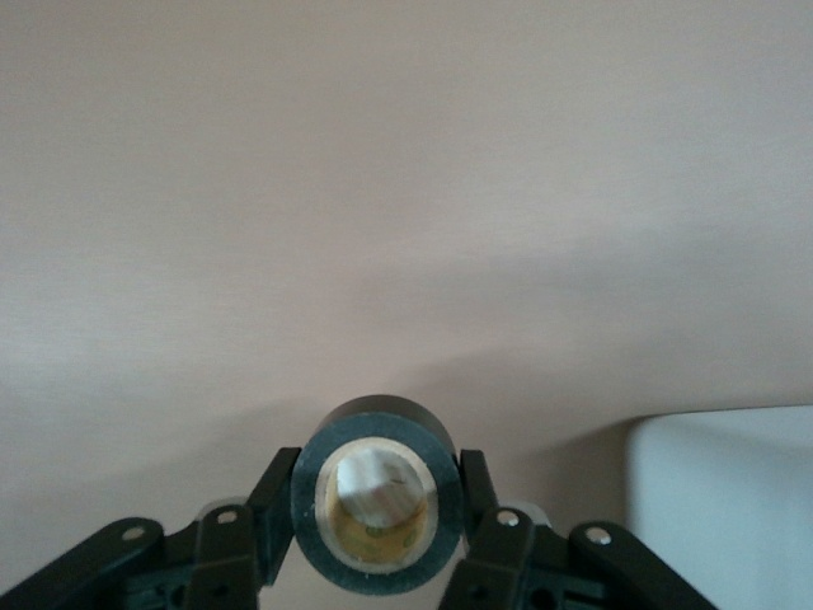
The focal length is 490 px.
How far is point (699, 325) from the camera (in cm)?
25.7
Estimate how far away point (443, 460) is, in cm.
13.7
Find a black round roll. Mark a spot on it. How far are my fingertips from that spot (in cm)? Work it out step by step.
Where the fingertips would meet: at (379, 496), depth ≈ 16.4 cm
Black round roll: at (376, 492), depth ≈ 14.9 cm
Forward = object depth − fingertip depth = 14.9 − 16.4 = -1.5 cm
Right of the fingertips ≈ 0.0 cm
Down from the fingertips ≈ -0.7 cm
Total distance = √(forward² + right² + down²) = √((-1.5)² + 0.0² + (-0.7)²) = 1.7 cm
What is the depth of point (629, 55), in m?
0.253
